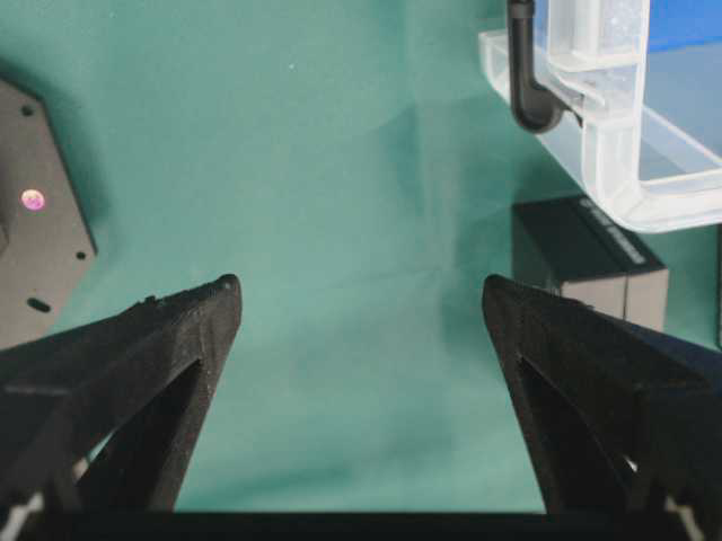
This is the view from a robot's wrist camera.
Prompt: Report the depth value at the case at (x=632, y=148). Report lengths in inches. Format: JSON
Response: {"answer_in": 8.9}

Prompt: Is the spot at (x=339, y=504) set back farther from the camera than the spot at (x=601, y=336)? Format: JSON
Response: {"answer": true}

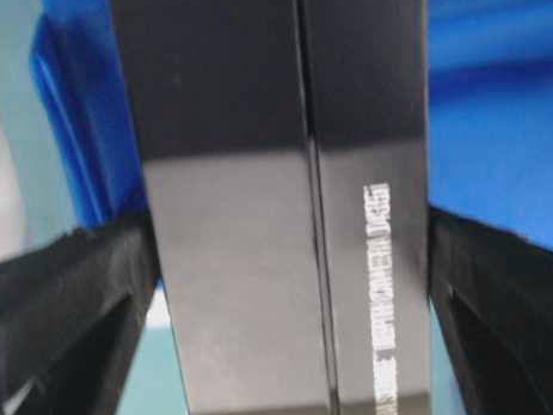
Prompt: Report the depth value at the black box at (x=286, y=208). Report lengths in inches. Format: JSON
Response: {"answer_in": 5.4}

Prompt: Is the spot at (x=79, y=36) set back farther from the camera than the spot at (x=75, y=272)? Format: JSON
Response: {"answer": true}

